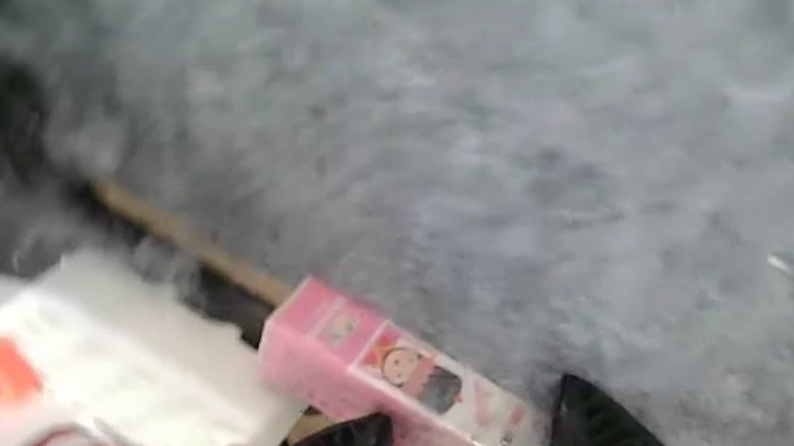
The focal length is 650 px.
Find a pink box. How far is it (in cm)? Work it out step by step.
Location: (335, 353)
Opposite edges: (394, 431), (440, 351)
Span in the image = sqrt((440 - 394)^2 + (431 - 351)^2) = 92 px
Physical span ≈ 1.9 cm
Depth = focal length * physical span / span in the image = 650 * 1.9 / 92 = 13.4 cm
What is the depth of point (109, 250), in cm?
14.5
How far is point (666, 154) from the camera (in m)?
0.10
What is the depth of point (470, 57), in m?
0.10
